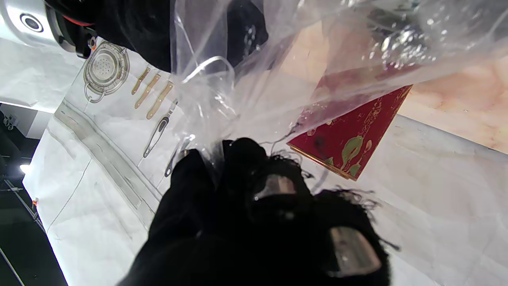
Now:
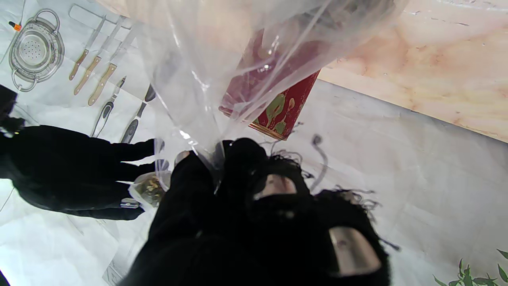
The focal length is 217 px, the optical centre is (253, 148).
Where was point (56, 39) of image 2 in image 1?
[123, 58]
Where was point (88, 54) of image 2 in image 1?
[149, 72]
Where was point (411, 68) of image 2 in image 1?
[503, 108]
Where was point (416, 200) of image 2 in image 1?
[495, 254]
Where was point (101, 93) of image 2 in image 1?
[158, 108]
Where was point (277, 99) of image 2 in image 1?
[354, 140]
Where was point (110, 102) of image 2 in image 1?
[166, 117]
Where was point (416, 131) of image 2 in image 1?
[495, 172]
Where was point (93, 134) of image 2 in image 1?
[148, 146]
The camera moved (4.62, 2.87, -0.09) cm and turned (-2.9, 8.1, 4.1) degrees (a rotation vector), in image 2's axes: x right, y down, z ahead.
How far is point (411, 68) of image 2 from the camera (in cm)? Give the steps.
In image 1: (503, 108)
Lens distortion: too large to triangulate
Depth ≈ 31.0 cm
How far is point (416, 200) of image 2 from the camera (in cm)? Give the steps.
In image 1: (495, 254)
Lens distortion: too large to triangulate
Depth ≈ 40.7 cm
